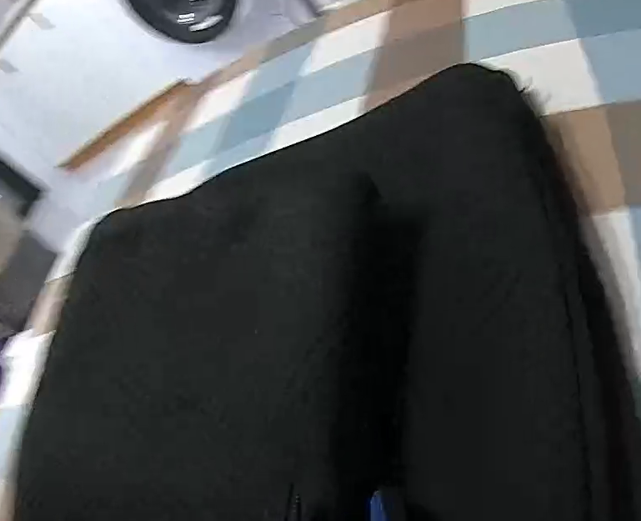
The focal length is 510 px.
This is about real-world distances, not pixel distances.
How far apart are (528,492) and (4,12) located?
3.694 m

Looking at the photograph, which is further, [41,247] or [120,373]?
[41,247]

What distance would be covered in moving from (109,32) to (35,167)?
1.319 meters

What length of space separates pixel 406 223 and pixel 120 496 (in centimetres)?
15.4

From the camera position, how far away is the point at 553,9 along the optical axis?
0.297m

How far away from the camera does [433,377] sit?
0.506 ft

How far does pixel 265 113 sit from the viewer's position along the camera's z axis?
15.81 inches

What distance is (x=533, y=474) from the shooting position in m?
0.118

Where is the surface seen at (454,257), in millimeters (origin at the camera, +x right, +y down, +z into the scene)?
(47, -2, 177)

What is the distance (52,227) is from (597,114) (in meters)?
3.074

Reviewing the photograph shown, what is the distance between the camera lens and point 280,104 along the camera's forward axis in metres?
0.399

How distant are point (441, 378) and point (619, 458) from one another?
0.199 feet

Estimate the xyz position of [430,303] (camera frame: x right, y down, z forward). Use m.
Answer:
(0.038, 0.014, 0.172)

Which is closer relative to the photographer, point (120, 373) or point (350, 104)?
point (120, 373)

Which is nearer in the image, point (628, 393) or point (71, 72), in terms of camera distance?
point (628, 393)

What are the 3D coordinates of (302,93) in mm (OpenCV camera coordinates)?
(-14, -133, 388)

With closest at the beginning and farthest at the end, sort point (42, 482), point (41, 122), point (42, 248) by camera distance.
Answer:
point (42, 482) → point (42, 248) → point (41, 122)

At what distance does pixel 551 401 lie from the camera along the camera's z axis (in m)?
0.127

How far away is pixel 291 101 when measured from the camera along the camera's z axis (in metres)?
0.392

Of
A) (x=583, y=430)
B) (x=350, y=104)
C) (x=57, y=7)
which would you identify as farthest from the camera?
(x=57, y=7)

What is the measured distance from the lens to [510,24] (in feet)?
1.012

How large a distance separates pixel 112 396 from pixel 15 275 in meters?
1.606

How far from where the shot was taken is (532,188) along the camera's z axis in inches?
6.97
